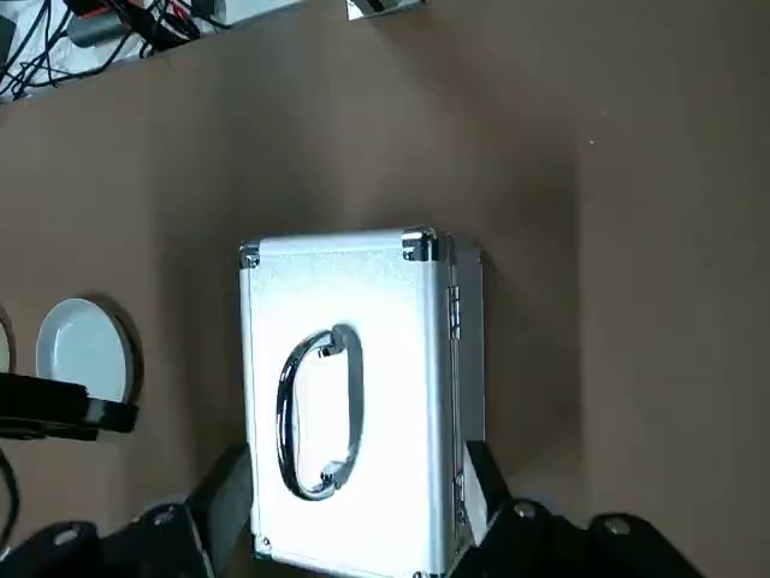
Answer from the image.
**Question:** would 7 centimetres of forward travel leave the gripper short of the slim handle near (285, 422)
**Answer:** yes

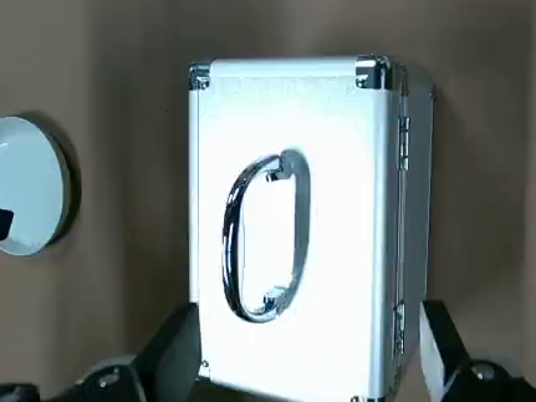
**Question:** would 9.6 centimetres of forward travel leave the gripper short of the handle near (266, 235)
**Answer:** yes

